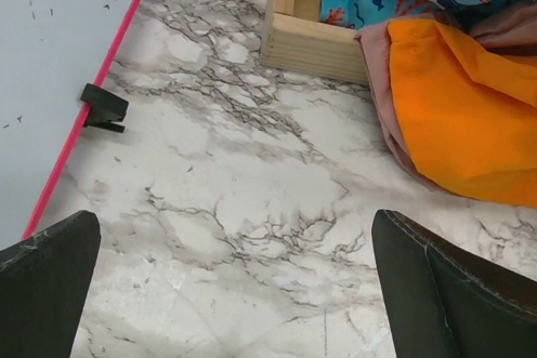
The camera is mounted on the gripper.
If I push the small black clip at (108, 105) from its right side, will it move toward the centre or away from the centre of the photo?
away from the centre
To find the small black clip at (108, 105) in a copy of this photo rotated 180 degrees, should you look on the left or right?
right
